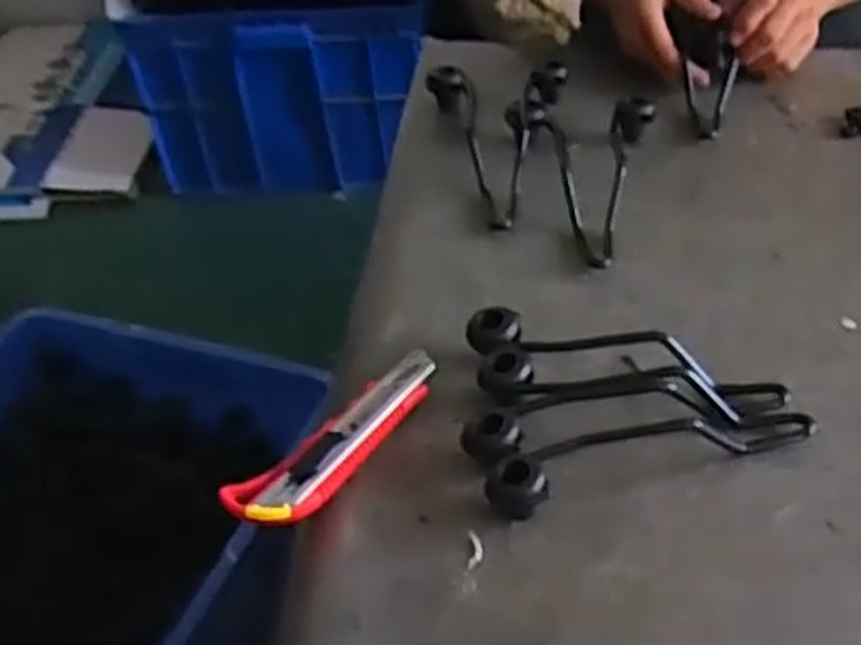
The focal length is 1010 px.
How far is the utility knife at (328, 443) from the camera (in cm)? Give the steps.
Edges: (231, 514), (435, 367)
Physical size across the view ≈ 14.6 cm
Size in the image = √((435 − 231)² + (514 − 367)²) = 251 px
Distance = focal length × physical size / size in the image = 1010 × 14.6 / 251 = 58.7 cm
